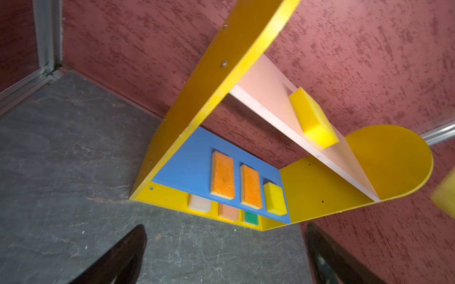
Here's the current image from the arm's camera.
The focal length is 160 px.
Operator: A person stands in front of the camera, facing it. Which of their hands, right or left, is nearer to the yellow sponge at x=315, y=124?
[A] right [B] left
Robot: B
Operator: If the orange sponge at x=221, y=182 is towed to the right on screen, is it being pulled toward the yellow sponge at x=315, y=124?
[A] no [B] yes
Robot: B
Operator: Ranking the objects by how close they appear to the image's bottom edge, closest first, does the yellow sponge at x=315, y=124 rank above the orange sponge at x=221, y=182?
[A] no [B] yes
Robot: A
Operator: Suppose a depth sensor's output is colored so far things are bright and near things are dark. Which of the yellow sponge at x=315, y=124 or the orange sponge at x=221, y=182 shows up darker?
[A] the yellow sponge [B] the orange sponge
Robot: A
